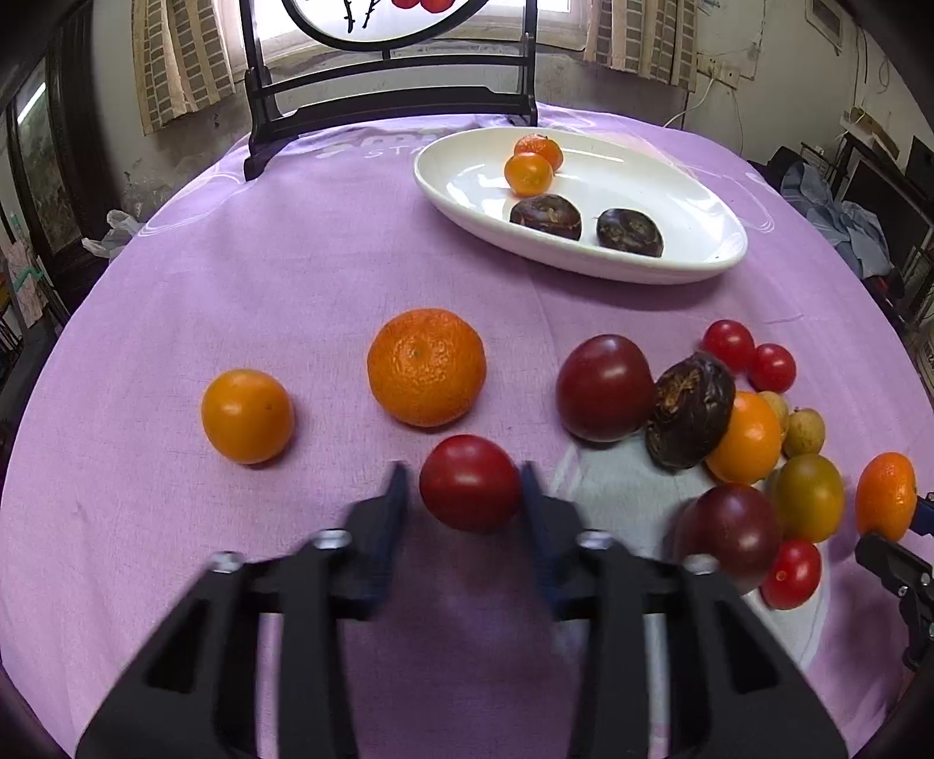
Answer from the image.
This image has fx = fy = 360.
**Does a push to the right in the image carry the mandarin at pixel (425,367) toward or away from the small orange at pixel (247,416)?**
Away from

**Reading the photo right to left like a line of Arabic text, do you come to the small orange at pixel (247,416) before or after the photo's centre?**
After

